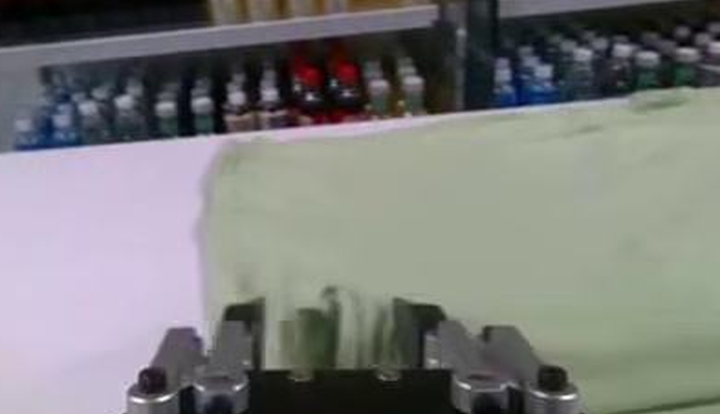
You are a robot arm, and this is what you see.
1. Which of the point at (182, 108) or the point at (396, 198) is the shorter distance from the camera?
The point at (396, 198), it seems.
2. From where the camera sits, does the point at (76, 94) lie nearer than the point at (8, 59)?
Nope.
3. I want to know how far the point at (262, 61) is from the camera. Measure in inches.
Maybe 53.5 inches.
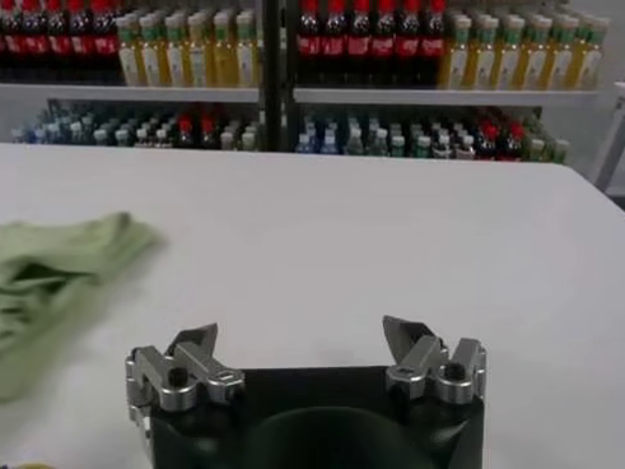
4. Which of the point at (115, 300) or the point at (540, 117) is the shorter distance from the camera?
The point at (115, 300), it seems.
5. From where the camera sits, does the point at (252, 135) lie nearer than the point at (335, 334)?
Nope.
6. I want to know how far the point at (45, 168) is from the camera. Measure in inches.
Maybe 22.6 inches.
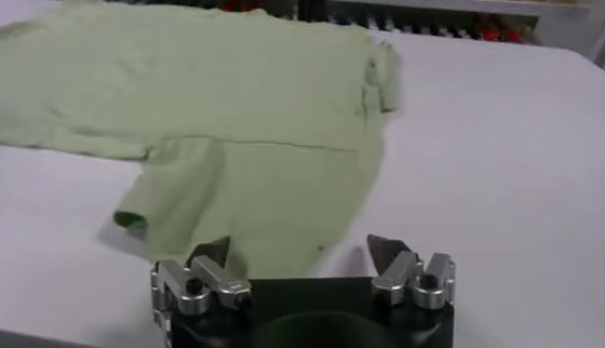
7. Which of the point at (239, 23) or the point at (341, 208) is the shorter distance from the camera?
The point at (341, 208), it seems.
8. From where the camera sits, does the point at (594, 27) lie nearer than the point at (475, 84)?
Nope.
9. I want to know how far the point at (350, 0) is from the camera. Measure in inches.
Maybe 48.1 inches.
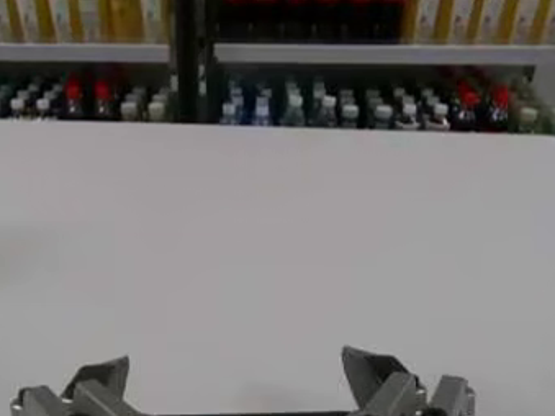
10. Which of the point at (370, 72) or the point at (406, 49) is the shorter distance from the camera?
The point at (406, 49), it seems.
11. From where the camera sits, does the point at (531, 398) lie nearer than the point at (100, 66)?
Yep.
12. I want to know how far the point at (536, 2) is from the camera. Measure in inches.
Maybe 50.1 inches.
